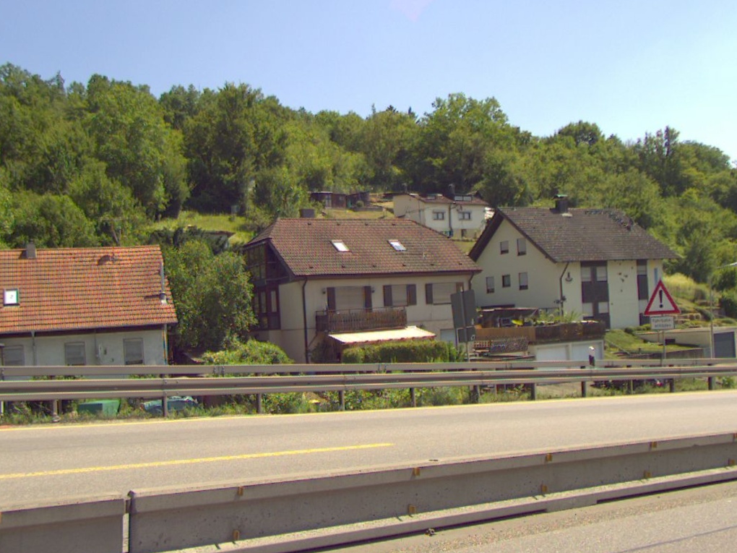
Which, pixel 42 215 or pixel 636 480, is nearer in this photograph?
pixel 636 480

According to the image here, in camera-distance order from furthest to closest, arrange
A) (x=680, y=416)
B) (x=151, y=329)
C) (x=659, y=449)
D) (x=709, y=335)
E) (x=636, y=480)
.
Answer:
(x=709, y=335), (x=151, y=329), (x=680, y=416), (x=659, y=449), (x=636, y=480)

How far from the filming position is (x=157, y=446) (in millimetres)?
8496

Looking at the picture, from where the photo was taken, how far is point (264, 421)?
36.5 feet

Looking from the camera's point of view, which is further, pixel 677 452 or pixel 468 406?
pixel 468 406

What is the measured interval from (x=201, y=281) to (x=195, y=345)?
11.9ft

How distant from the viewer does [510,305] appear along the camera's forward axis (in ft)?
177

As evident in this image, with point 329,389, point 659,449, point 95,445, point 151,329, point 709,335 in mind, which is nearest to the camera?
point 659,449

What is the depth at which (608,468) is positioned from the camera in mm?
6929

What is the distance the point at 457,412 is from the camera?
526 inches

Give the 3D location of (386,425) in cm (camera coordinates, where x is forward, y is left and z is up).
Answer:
(1130, -27, -226)

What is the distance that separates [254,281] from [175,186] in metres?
39.4

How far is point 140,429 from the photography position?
32.5 feet

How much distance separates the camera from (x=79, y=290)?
36.0 meters

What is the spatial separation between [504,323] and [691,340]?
51.6ft

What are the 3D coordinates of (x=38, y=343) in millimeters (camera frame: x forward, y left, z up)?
(34253, 16790, -3183)

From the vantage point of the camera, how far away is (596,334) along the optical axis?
166 ft

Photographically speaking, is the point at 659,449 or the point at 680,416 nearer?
the point at 659,449

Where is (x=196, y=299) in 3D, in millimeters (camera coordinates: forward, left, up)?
(39866, 9844, -1234)

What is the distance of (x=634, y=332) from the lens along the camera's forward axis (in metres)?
59.2

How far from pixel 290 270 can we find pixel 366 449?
30680 mm

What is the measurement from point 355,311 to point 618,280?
104 ft

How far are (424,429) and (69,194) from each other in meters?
53.1
